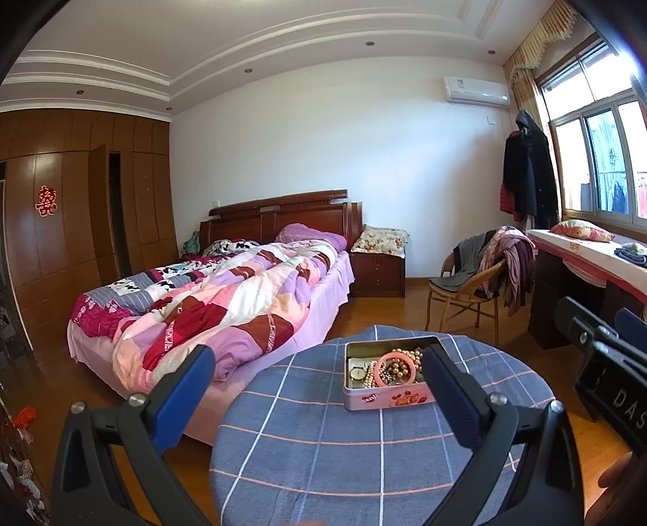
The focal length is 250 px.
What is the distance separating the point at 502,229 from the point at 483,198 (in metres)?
1.426

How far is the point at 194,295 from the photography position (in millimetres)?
1001

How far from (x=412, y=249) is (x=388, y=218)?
411mm

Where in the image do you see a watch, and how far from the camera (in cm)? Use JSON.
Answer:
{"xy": [357, 372], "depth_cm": 44.4}

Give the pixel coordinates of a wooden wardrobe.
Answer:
(61, 227)

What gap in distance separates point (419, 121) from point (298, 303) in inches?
92.75

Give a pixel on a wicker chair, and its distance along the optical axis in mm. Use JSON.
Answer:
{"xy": [469, 283], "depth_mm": 1094}

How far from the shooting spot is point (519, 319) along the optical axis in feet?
4.865

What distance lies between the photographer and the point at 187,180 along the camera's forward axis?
306.2 centimetres

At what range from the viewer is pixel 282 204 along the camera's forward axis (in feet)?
8.646

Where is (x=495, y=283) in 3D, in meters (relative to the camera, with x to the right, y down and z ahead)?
(0.978, 0.040, 1.088)

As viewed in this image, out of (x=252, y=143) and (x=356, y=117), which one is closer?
(x=356, y=117)

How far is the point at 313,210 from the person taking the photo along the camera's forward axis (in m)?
2.504

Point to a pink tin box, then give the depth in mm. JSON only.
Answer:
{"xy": [384, 399], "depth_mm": 352}

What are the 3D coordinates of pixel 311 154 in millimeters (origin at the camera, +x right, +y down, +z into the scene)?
(-45, -1346, 2521)

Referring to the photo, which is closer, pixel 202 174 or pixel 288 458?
pixel 288 458

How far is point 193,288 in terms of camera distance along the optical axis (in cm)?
112.3

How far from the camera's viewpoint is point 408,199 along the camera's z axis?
2.361 meters

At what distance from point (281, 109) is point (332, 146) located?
83.1cm

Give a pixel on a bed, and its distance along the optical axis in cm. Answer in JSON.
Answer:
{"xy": [210, 300], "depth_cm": 100.7}

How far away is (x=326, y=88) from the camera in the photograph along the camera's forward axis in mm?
2256

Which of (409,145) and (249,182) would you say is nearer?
(409,145)

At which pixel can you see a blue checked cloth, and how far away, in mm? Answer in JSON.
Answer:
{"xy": [324, 445], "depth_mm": 297}
